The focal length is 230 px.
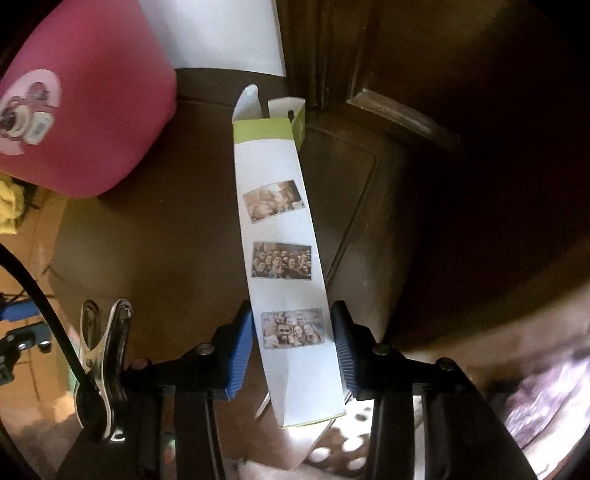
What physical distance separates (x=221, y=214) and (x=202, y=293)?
0.067m

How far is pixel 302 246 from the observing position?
0.405 ft

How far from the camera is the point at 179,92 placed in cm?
20.0

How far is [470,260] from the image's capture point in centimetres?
9.6

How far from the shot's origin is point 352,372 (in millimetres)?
72

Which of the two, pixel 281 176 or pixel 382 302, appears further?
pixel 382 302

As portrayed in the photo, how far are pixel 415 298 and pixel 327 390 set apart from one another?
0.298 feet

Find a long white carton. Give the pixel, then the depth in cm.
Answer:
(284,258), 12.0 cm

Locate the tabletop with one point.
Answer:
(166, 240)

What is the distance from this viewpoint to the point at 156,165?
7.35 inches

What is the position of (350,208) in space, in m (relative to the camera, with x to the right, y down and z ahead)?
(0.044, -0.030, 0.175)

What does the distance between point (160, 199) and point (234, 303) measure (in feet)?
0.389

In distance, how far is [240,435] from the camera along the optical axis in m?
0.148

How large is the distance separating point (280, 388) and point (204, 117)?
239 millimetres

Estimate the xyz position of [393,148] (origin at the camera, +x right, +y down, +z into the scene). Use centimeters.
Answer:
(9.0, -8.9, 18.0)

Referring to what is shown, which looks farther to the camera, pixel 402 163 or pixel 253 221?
pixel 402 163

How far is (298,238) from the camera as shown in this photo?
4.89 inches

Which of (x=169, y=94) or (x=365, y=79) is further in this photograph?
(x=169, y=94)

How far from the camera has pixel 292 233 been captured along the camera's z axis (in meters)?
0.124

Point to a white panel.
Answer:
(218, 33)
